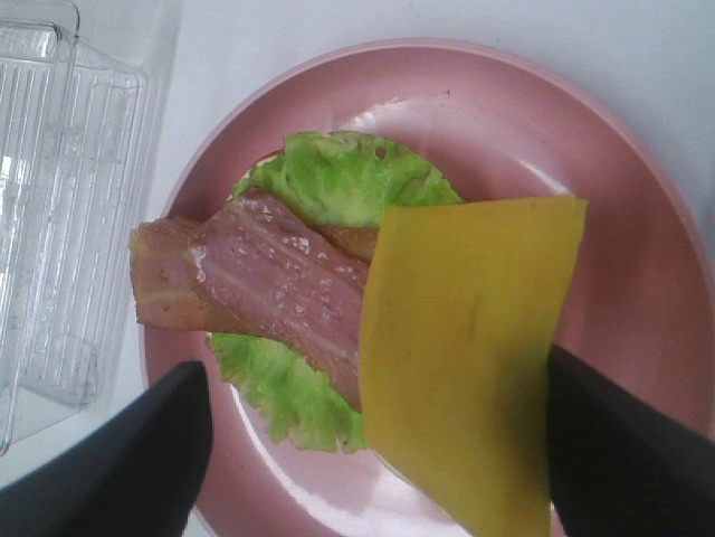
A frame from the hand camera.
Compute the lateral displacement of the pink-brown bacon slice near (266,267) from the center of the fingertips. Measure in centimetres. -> left 3.3 cm
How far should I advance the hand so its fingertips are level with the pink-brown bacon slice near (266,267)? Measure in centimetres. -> 9.3 cm
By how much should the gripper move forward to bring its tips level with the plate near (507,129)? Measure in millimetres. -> 100 mm
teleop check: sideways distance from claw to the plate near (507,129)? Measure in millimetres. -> right 56 mm
